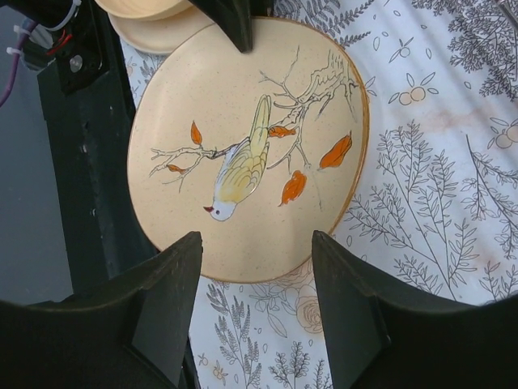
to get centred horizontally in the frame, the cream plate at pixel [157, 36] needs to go right.
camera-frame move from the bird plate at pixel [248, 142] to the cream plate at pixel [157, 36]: 8.7 cm left, 10.6 cm up and 4.2 cm forward
